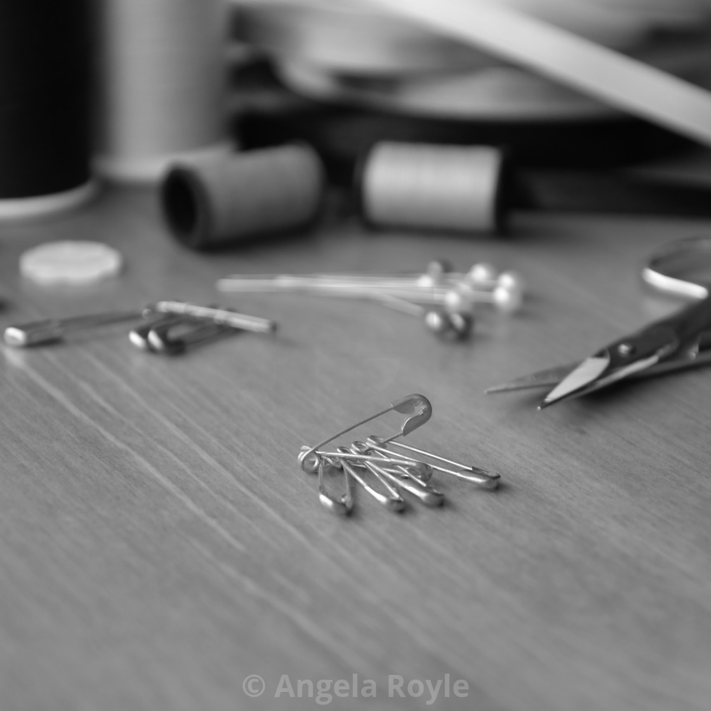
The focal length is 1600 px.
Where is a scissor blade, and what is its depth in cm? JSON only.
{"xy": [597, 375], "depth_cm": 22.5}
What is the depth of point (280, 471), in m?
0.215
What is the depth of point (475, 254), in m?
0.287
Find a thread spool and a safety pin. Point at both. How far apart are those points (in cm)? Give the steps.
Thread spool: at (242, 195), depth ≈ 28.2 cm
Safety pin: at (65, 326), depth ≈ 25.1 cm
Gap across the image ≈ 3.5 cm
Depth gap = 28.2 − 25.1 = 3.1 cm
Straight-line distance = √(gap across the image² + depth gap²) = √(3.5² + 3.1²) = 4.7 cm
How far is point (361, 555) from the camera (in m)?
0.199
